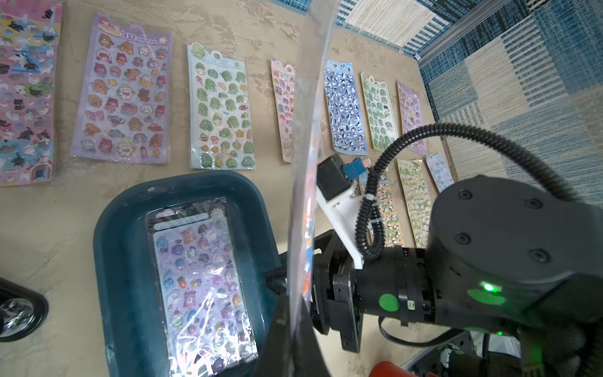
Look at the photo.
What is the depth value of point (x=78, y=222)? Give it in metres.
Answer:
approximately 0.230 m
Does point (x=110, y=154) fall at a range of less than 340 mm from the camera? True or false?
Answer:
true
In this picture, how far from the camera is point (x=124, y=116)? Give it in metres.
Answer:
approximately 0.271 m
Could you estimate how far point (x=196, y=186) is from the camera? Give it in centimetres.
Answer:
approximately 25.8 cm
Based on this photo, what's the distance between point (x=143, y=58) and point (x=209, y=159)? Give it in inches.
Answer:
approximately 6.3 in
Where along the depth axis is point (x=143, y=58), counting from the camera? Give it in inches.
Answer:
approximately 11.7 in
